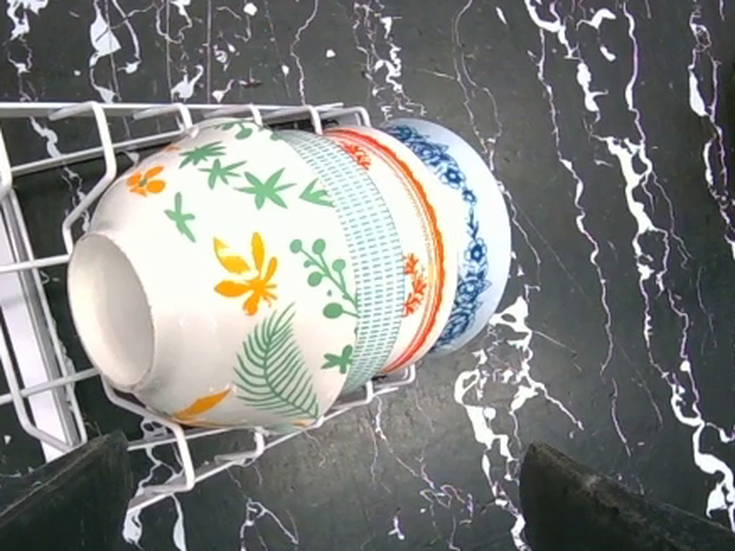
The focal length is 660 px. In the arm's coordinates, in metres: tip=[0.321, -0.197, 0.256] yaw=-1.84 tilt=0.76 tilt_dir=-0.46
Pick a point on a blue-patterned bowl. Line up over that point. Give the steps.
Blue-patterned bowl: pixel (461, 167)
Spot straight below the gripper: (288, 394)
Error right in the picture ≈ 0.081 m
Error up in the picture ≈ 0.086 m
Picture right, in the arm's axes = (cos(yaw), sin(yaw)) = (cos(-1.84), sin(-1.84)) = (-0.266, -0.964)
Picture up, in the arm's axes = (-sin(yaw), cos(yaw)) = (0.964, -0.266)
Move = error right × picture right + error up × picture up = 0.081 × (-0.266, -0.964) + 0.086 × (0.964, -0.266) = (0.061, -0.101) m
Goal = tip + move = (0.321, -0.197) + (0.061, -0.101) = (0.382, -0.298) m
Distance to move = √(0.061² + (-0.101)²) = 0.118 m
Lined up already (within 0.02 m)? 0.118 ≥ 0.02, so no
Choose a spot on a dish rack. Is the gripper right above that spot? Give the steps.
Dish rack: pixel (7, 268)
Spot straight below the gripper: (288, 394)
Error right in the picture ≈ -0.100 m
Error up in the picture ≈ 0.042 m
Picture right, in the arm's axes = (cos(yaw), sin(yaw)) = (cos(-1.84), sin(-1.84)) = (-0.266, -0.964)
Picture up, in the arm's axes = (-sin(yaw), cos(yaw)) = (0.964, -0.266)
Move = error right × picture right + error up × picture up = -0.100 × (-0.266, -0.964) + 0.042 × (0.964, -0.266) = (0.067, 0.085) m
Goal = tip + move = (0.321, -0.197) + (0.067, 0.085) = (0.388, -0.112) m
Distance to move = √(0.067² + 0.085²) = 0.108 m
Lined up (within 0.02 m)? 0.108 ≥ 0.02, so no
